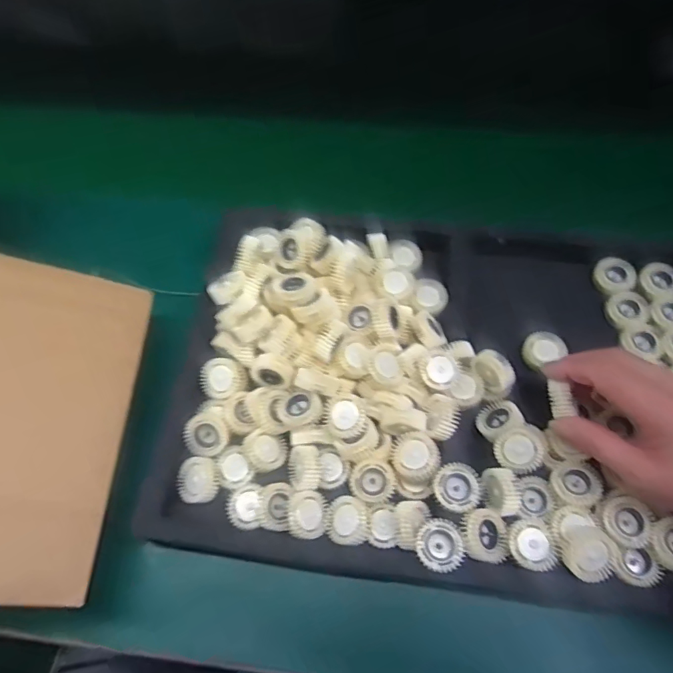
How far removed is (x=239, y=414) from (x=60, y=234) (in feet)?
0.938

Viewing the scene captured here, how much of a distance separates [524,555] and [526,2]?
744 mm

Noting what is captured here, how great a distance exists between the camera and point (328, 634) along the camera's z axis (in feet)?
1.152

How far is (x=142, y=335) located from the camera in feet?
1.244

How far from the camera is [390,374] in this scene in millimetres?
364

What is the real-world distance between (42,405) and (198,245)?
0.816 feet

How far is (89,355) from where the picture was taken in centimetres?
34.3

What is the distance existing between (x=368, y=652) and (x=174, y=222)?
42.0cm

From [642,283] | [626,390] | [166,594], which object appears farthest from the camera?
[642,283]

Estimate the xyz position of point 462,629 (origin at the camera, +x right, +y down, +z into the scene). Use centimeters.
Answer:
(8.7, 20.1, 34.6)

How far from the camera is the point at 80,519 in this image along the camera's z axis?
0.317 meters

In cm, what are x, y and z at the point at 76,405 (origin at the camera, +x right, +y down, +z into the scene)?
(-17.0, 4.5, 32.9)

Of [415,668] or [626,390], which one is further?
[415,668]

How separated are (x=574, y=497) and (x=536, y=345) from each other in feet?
0.384

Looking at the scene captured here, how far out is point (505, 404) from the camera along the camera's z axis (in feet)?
1.201

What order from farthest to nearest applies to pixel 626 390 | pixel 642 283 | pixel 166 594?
pixel 642 283
pixel 166 594
pixel 626 390

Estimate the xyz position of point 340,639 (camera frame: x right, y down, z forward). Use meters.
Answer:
(0.003, 0.212, 0.351)

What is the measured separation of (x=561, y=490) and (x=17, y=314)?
14.66 inches

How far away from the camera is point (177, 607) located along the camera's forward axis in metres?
0.334

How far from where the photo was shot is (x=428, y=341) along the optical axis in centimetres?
37.9

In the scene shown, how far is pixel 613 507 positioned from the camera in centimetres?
32.8

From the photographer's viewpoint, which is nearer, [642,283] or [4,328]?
[4,328]
